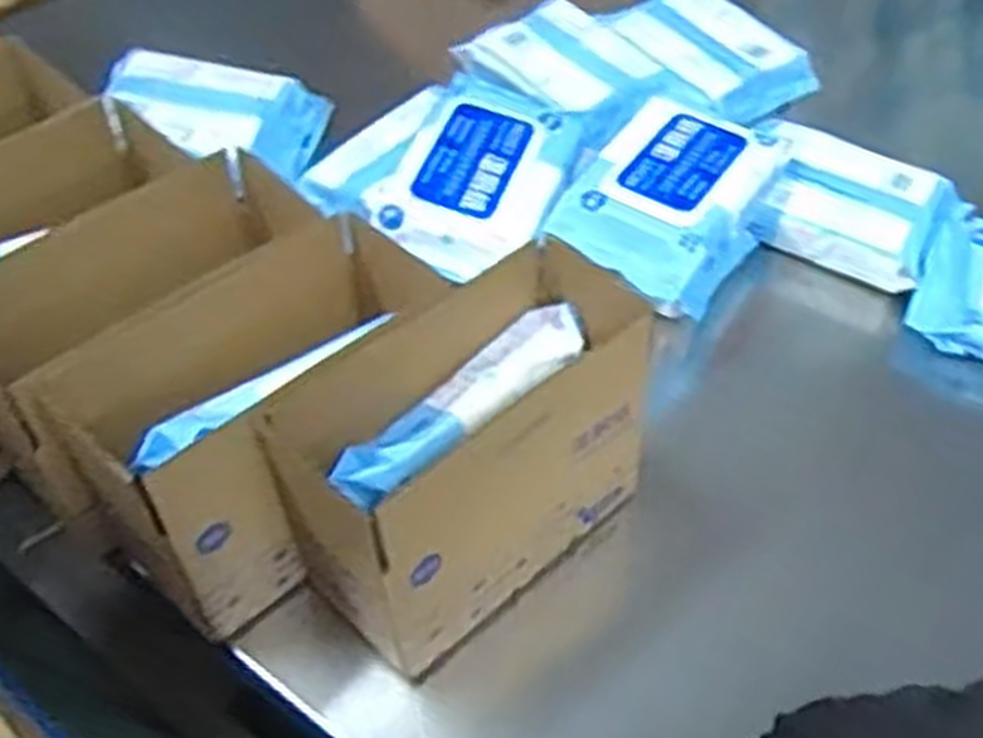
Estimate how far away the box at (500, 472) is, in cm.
57.4
